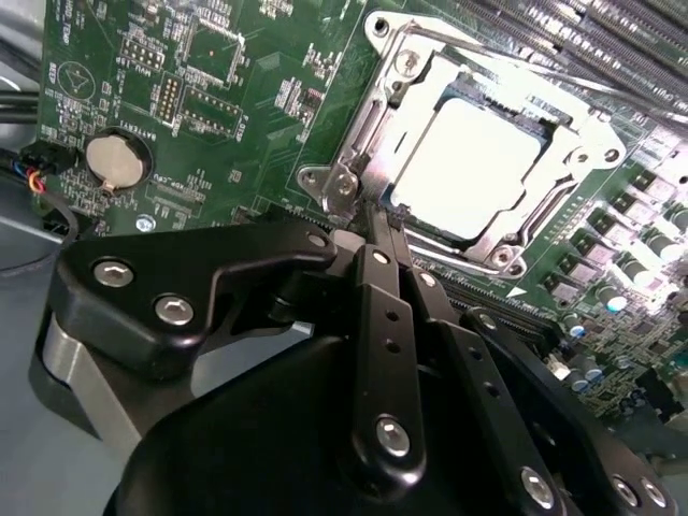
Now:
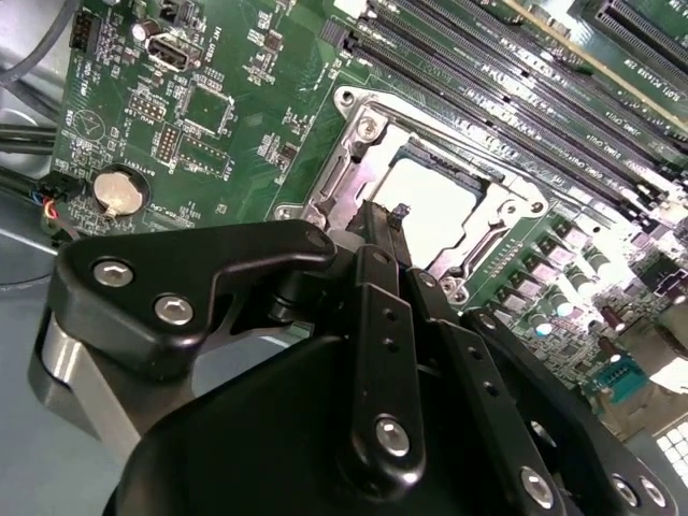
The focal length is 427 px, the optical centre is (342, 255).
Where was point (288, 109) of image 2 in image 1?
[310, 45]
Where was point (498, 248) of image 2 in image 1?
[563, 209]
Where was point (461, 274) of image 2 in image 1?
[519, 242]
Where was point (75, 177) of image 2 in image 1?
[65, 146]
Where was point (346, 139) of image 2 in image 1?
[381, 78]
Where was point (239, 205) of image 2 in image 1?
[255, 171]
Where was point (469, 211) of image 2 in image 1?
[530, 162]
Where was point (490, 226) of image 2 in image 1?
[556, 180]
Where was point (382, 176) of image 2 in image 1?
[425, 124]
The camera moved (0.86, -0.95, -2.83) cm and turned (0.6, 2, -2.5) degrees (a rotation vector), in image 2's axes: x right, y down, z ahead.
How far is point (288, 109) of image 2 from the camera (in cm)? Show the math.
Match in image 1: (310, 45)
Lens distortion: small
With the camera's turn undone = (310, 45) rotated by (-0.6, -2, 2.5) degrees = (304, 48)
Disparity in y = 48 - 109 = -61 px
Pixels from centre = 48 - 255 = -207 px
Depth = (focal length · move down - pixels from centre · move ahead) / disparity = (427 · (-0.95) - (-207) · (-2.83)) / (-61) = (-405.65 - 585.81) / (-61) = -991.46 / (-61) = 16.3 cm
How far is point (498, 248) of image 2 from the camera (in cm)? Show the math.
Match in image 1: (563, 209)
Lens distortion: small
With the camera's turn undone = (563, 209) rotated by (-0.6, -2, 2.5) degrees = (546, 223)
Disparity in x = 546 - 498 = 48 px
Pixels from centre = 546 - 342 = 204 px
Depth = (focal length · move right - pixels from centre · move ahead) / disparity = (427 · 0.86 - 204 · (-2.83)) / 48 = (367.22 - (-577.32)) / 48 = 944.54 / 48 = 19.7 cm
